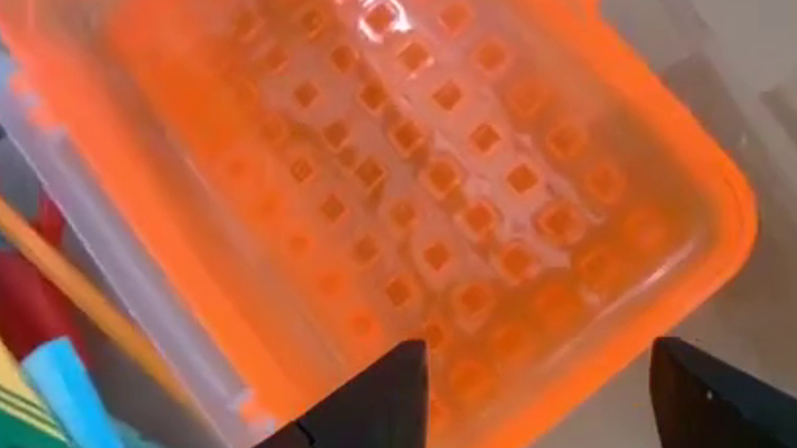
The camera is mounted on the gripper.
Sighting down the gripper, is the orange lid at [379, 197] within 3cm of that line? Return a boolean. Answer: false
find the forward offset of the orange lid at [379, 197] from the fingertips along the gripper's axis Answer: 10.0cm in the pointing direction.
